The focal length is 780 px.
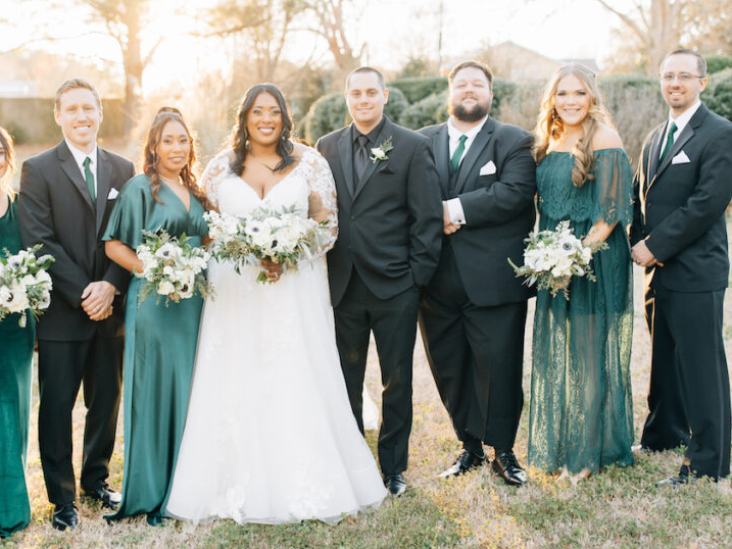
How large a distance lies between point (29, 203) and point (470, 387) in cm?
295

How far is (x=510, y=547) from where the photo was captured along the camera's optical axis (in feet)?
13.5

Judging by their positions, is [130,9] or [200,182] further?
[130,9]

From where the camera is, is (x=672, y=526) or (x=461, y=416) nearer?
(x=672, y=526)

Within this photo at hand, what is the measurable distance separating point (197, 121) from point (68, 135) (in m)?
14.8

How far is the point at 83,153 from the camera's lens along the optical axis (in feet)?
14.5

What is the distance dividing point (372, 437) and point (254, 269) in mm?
1999

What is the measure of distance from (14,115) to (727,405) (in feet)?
105

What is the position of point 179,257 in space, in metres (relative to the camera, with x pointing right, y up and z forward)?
(-0.99, 0.09, 4.07)

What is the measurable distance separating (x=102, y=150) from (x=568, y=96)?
109 inches

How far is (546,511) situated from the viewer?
451 centimetres

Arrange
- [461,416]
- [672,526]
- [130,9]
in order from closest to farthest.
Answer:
[672,526] → [461,416] → [130,9]

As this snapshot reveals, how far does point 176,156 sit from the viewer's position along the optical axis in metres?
4.36

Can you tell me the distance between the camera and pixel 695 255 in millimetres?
4677

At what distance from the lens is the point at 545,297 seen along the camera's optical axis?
4847 millimetres

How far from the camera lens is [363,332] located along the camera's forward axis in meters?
4.86

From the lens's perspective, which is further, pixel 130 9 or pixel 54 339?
pixel 130 9

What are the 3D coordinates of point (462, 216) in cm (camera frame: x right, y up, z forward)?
(57, 34, 470)

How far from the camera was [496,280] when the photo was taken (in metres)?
4.79

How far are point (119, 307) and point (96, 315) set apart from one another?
11.2 inches

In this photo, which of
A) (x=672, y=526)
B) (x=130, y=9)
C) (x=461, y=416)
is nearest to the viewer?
(x=672, y=526)

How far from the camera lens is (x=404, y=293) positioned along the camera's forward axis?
15.5 feet

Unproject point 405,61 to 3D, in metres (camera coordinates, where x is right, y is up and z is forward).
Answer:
(1.49, 8.06, 29.69)
